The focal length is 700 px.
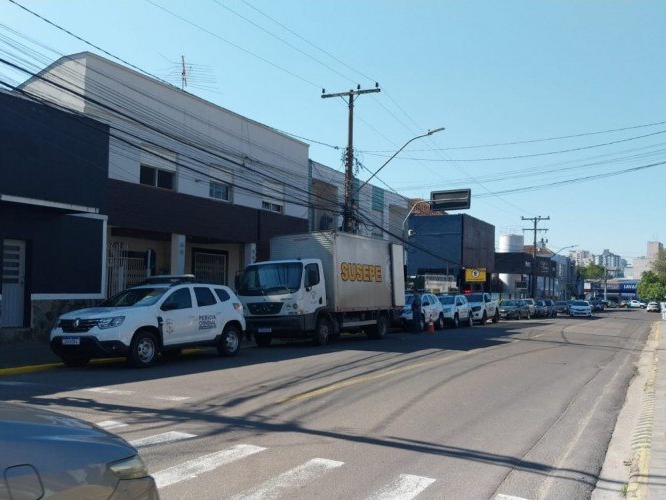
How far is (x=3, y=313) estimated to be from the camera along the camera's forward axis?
18464 millimetres

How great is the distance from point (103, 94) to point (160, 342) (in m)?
10.4

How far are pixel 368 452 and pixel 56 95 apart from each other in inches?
751

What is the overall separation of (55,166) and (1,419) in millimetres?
16634

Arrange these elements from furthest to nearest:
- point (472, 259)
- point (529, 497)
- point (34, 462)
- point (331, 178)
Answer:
point (472, 259) → point (331, 178) → point (529, 497) → point (34, 462)

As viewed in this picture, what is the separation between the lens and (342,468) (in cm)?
682

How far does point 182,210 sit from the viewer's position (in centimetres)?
2499

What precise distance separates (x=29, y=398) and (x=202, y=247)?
63.1 feet

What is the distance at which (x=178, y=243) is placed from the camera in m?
25.0

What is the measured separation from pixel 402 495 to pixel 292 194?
2602 cm

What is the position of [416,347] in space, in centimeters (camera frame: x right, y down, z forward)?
(245, 284, 2038)

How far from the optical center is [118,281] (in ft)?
76.9

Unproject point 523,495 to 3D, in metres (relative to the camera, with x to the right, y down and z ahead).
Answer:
(1.71, 2.19, 6.22)

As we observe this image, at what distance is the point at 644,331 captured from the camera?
34993mm

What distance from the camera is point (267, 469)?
669 cm

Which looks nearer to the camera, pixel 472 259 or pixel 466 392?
pixel 466 392

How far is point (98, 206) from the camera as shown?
20.1m

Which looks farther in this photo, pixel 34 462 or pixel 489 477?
pixel 489 477

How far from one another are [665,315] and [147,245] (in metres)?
31.0

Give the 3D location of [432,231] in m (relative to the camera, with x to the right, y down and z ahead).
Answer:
(8.57, -1.58, 59.83)

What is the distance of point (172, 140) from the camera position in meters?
24.8

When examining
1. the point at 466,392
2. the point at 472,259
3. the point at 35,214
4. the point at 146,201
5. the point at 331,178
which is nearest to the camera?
the point at 466,392

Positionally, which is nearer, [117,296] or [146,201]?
[117,296]
